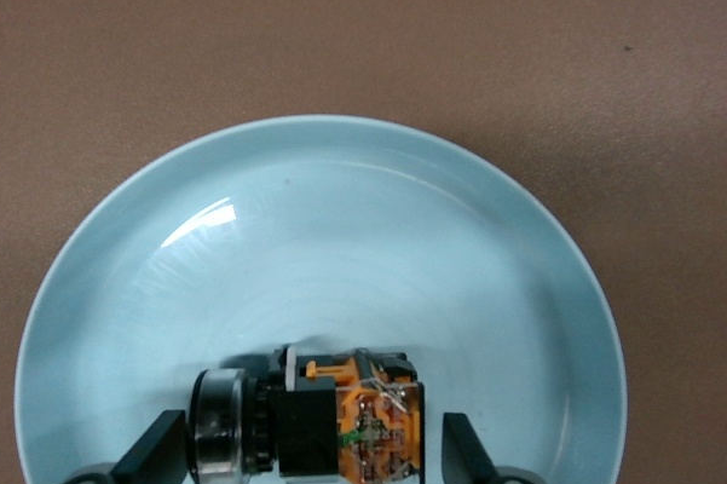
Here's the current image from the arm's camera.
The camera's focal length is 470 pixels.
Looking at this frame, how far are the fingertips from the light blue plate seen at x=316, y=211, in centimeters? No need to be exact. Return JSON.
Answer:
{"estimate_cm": 8}
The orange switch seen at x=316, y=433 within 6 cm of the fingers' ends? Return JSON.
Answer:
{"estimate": true}
